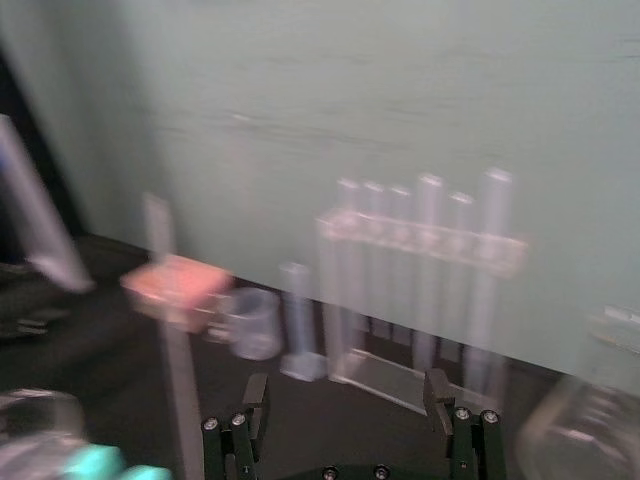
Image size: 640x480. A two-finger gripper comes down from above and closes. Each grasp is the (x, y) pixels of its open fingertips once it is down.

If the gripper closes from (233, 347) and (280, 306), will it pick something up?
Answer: Yes

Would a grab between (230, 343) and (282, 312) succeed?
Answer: Yes

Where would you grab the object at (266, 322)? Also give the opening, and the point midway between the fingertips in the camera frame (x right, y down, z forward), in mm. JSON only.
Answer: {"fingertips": [[217, 330], [284, 312]], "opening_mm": 80, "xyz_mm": [-85, 89, 466]}

